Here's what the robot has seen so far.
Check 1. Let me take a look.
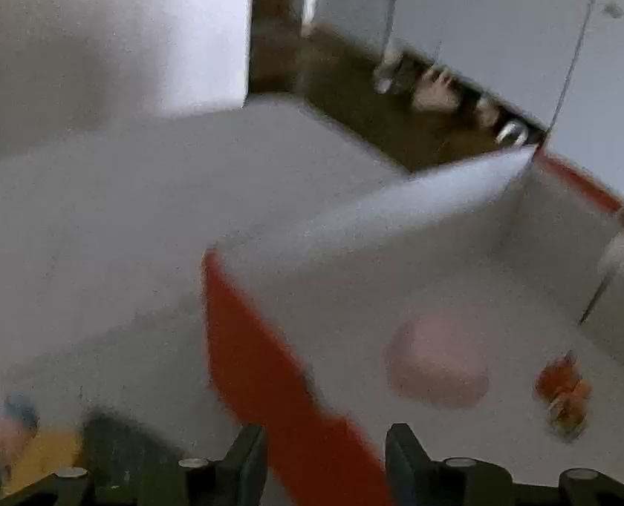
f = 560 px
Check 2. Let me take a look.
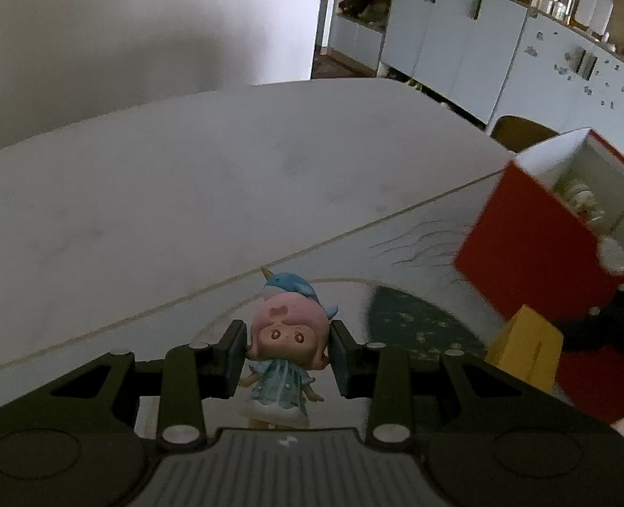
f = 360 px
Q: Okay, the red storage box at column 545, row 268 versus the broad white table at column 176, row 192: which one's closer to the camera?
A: The red storage box.
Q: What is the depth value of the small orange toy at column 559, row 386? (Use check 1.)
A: Around 34.1 centimeters.
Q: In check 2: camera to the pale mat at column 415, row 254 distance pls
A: Around 28.8 centimeters.
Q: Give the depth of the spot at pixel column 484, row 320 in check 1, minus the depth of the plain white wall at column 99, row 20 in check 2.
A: -27.4 centimeters.
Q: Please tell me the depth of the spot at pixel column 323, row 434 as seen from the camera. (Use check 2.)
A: Around 6.3 centimeters.
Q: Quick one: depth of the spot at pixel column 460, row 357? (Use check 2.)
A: Around 9.4 centimeters.
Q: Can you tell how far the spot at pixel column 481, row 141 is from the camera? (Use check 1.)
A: Around 222.1 centimeters.
